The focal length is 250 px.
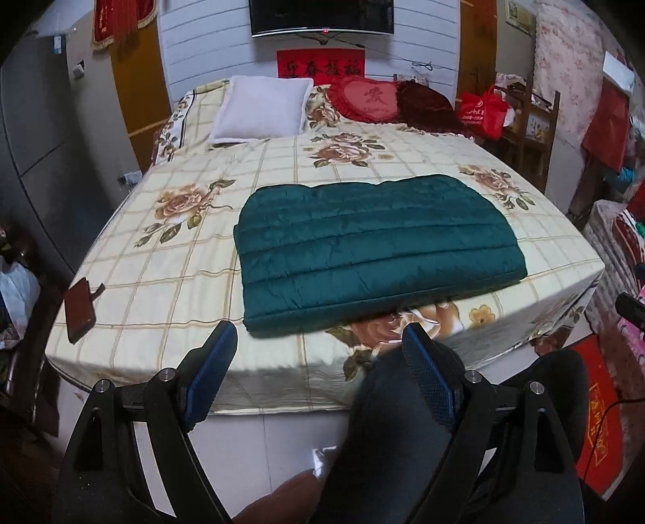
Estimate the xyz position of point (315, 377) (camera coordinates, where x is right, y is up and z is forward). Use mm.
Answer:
(-5, -155, 318)

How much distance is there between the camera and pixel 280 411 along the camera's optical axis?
0.44 m

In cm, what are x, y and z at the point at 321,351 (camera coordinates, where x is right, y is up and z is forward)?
(0.3, -11.0, 30.1)

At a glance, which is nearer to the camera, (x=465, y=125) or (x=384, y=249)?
(x=384, y=249)

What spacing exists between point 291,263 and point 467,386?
0.26 metres

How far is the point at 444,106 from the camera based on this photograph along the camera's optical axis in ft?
3.87

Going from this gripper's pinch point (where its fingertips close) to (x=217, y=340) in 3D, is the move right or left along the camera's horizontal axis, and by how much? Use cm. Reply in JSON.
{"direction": "left", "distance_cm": 4.0}

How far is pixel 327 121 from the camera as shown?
1.10m

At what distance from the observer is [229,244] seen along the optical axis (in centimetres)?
44.3

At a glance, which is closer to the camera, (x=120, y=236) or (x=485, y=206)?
(x=485, y=206)

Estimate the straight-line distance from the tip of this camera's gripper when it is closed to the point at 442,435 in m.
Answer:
0.17

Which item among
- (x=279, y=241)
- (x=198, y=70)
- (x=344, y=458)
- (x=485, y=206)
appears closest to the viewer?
(x=344, y=458)

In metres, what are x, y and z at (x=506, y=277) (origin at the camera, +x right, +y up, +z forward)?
(0.302, -0.021, 0.317)

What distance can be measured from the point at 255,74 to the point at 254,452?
1.63 m

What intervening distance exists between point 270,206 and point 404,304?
0.26 metres

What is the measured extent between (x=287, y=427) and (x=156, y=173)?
2.977ft

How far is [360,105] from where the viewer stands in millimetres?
1118

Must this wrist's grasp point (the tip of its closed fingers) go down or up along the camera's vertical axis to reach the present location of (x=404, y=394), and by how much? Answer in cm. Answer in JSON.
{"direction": "down", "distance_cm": 9.8}

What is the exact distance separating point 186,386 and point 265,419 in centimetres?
68.1

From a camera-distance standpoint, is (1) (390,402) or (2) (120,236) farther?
(2) (120,236)

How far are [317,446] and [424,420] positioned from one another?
1.681 ft

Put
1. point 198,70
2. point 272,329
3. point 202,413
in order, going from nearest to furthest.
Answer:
point 202,413 < point 272,329 < point 198,70

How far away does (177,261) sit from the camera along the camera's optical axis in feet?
1.38

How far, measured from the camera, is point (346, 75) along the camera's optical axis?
1.11 m

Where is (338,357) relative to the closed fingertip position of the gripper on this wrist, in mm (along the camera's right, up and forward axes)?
(24, -83, 168)

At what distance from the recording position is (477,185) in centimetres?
59.2

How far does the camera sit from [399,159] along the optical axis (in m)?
0.70
